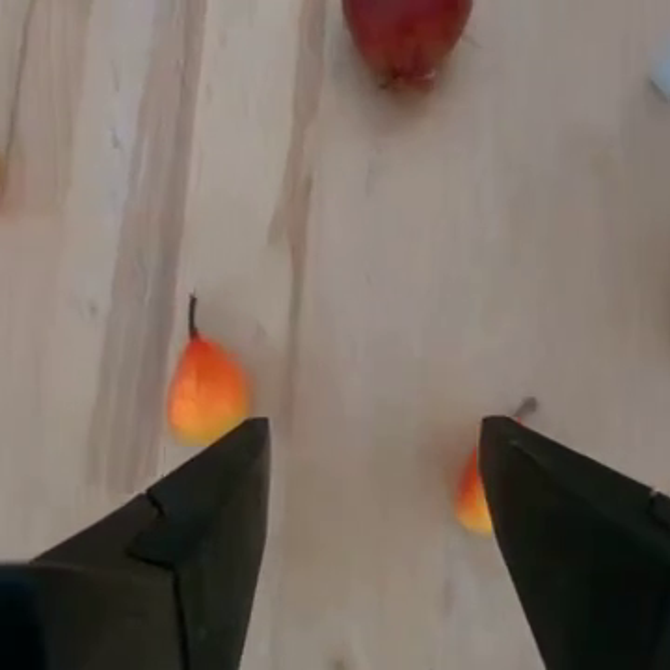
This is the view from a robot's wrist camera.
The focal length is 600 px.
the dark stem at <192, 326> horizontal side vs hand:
Left
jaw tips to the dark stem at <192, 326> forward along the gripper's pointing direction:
11 cm
